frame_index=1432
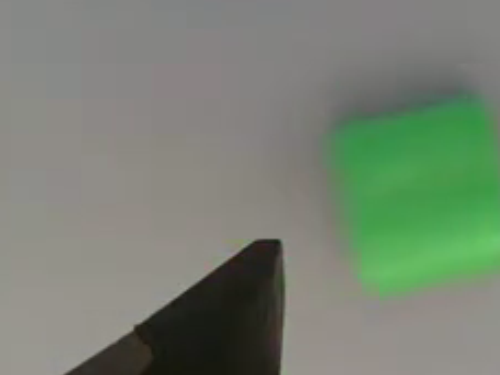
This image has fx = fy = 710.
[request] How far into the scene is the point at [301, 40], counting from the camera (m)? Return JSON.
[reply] {"answer_m": 0.144}
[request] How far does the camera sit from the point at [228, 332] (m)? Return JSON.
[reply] {"answer_m": 0.075}
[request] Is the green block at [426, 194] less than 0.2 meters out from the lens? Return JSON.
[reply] {"answer": true}
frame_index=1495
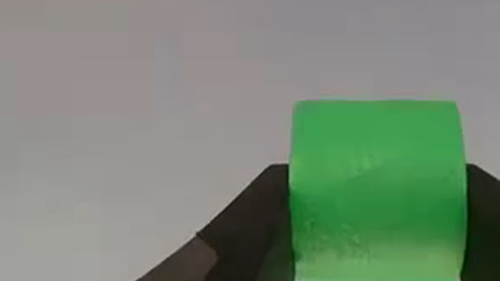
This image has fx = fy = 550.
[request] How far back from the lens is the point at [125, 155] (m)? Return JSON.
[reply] {"answer_m": 0.205}
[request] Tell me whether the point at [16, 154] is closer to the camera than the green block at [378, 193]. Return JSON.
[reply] {"answer": false}
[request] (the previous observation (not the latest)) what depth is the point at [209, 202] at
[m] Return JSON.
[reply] {"answer_m": 0.173}
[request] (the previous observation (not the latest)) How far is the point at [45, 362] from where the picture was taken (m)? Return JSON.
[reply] {"answer_m": 0.212}
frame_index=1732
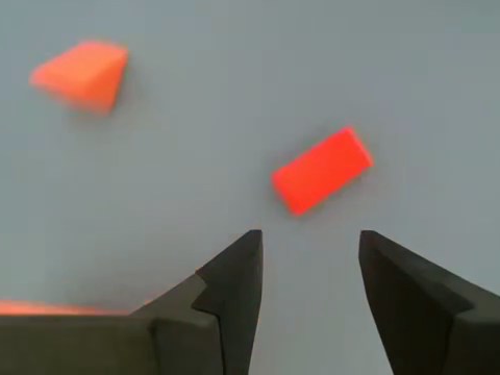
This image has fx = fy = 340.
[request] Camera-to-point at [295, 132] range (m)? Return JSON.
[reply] {"answer_m": 0.239}
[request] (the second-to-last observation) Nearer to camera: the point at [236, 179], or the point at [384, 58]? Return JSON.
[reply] {"answer": "point at [384, 58]"}
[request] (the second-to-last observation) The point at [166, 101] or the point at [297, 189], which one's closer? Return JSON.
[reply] {"answer": "point at [297, 189]"}
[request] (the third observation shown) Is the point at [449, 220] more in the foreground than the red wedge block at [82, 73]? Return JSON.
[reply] {"answer": false}
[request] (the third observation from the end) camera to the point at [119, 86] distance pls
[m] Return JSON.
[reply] {"answer_m": 0.150}
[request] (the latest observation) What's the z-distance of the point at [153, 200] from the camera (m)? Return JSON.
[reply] {"answer_m": 0.228}
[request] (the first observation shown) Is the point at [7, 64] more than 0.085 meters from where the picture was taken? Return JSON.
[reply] {"answer": true}
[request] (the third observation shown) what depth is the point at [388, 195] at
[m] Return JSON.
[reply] {"answer_m": 0.236}
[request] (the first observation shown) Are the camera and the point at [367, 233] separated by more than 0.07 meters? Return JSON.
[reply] {"answer": true}
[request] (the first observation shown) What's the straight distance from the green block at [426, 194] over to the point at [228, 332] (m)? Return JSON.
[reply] {"answer_m": 0.088}
